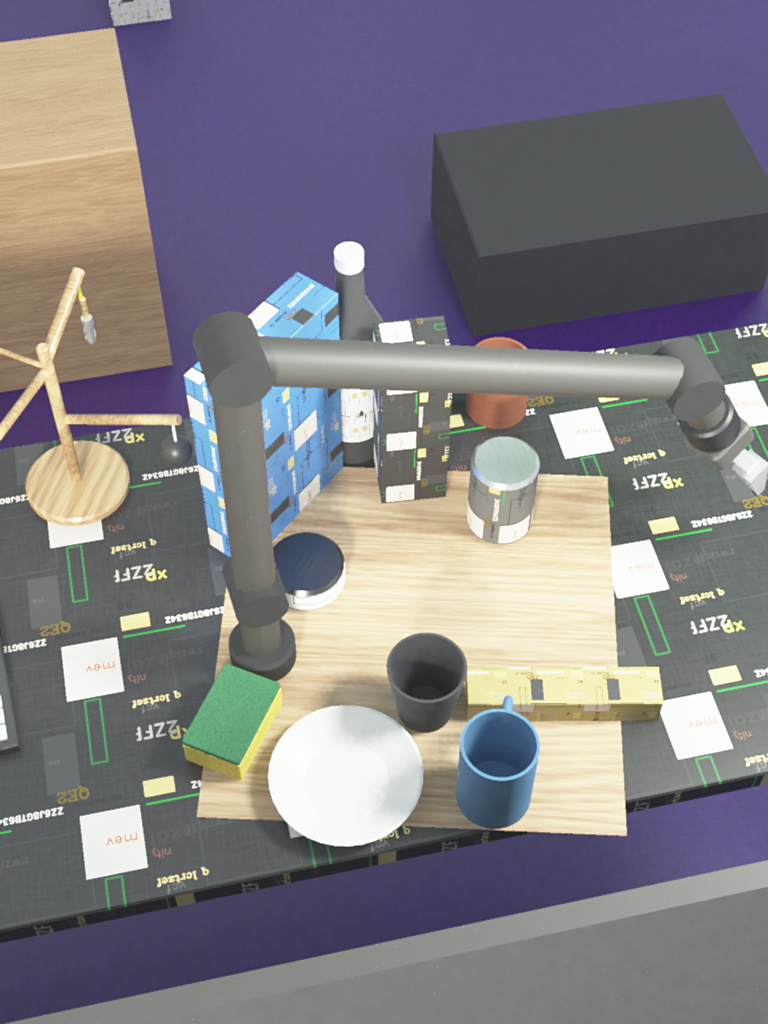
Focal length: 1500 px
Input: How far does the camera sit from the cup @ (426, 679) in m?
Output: 1.57 m
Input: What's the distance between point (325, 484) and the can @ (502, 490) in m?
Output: 0.23 m
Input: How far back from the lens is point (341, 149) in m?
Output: 3.41 m
